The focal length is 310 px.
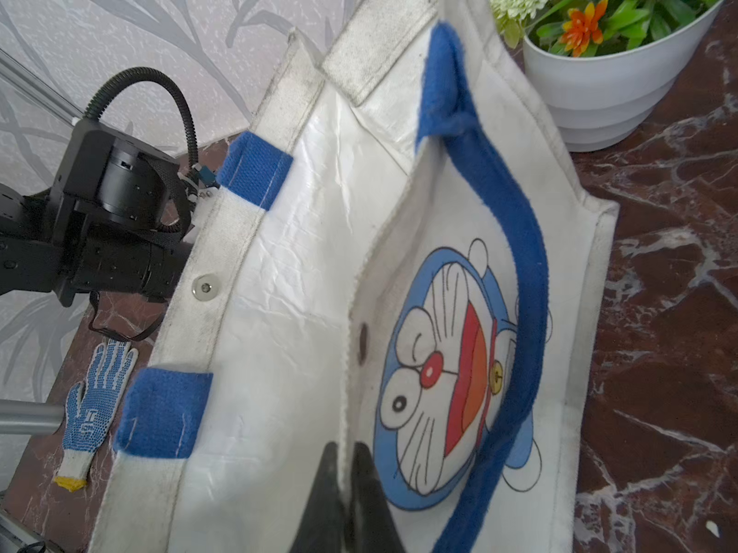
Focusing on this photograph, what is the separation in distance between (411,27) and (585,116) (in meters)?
0.237

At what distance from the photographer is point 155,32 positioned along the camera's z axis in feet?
1.695

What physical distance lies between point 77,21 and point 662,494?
946mm

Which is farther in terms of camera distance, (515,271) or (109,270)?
(109,270)

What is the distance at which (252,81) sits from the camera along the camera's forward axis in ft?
1.920

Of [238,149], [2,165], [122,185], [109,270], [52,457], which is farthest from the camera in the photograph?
[2,165]

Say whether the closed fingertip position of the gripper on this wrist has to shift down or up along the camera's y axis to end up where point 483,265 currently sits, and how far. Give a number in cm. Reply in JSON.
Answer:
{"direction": "up", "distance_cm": 5.6}

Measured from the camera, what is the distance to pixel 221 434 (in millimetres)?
171

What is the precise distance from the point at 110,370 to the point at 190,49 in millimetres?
549

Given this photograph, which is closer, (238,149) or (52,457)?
(238,149)

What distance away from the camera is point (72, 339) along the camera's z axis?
0.651m

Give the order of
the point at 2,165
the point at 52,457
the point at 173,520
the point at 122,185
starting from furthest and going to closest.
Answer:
the point at 2,165 > the point at 52,457 > the point at 122,185 > the point at 173,520

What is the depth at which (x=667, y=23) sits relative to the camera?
0.795 ft

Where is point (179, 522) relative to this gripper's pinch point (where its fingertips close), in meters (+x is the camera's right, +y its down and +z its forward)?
(-0.091, 0.068, 0.058)

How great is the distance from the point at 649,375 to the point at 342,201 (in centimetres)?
26.7

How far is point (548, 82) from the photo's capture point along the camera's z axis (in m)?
0.287

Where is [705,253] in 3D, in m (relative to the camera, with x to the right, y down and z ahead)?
(0.272, -0.018, 0.278)

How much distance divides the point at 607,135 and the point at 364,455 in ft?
1.211

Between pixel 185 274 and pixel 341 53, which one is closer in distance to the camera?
pixel 341 53

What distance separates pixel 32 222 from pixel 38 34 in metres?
0.613

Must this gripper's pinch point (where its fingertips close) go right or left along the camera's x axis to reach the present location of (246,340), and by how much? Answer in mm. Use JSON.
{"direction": "left", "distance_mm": 71}

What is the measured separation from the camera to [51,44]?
54.1 cm

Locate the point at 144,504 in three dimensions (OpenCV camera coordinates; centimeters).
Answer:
(-11.4, 10.8, 14.8)

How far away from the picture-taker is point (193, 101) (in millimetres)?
630

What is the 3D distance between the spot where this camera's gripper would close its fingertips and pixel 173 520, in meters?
0.128

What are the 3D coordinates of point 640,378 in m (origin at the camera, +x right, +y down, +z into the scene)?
(0.209, 0.074, 0.260)

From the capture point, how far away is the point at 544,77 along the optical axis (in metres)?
0.286
